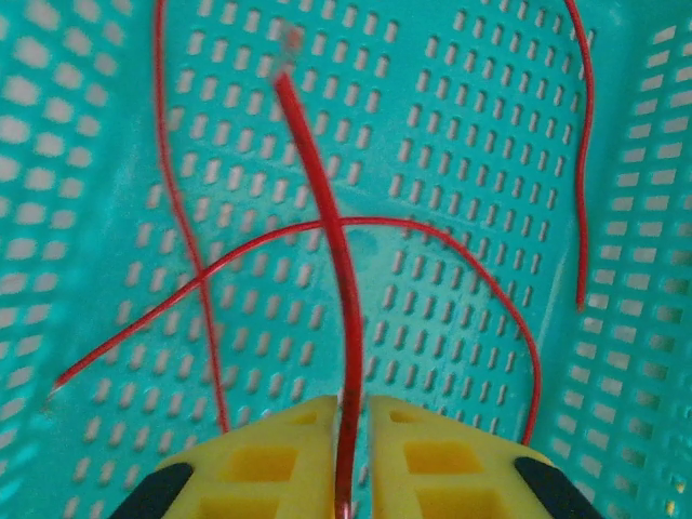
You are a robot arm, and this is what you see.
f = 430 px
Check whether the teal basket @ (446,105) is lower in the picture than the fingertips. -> No.
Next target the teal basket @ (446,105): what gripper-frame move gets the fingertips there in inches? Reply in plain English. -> To get to the teal basket @ (446,105): 2 inches right, 2 inches up and 5 inches forward.
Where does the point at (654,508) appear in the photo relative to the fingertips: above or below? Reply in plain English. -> In the photo, the point at (654,508) is below the fingertips.
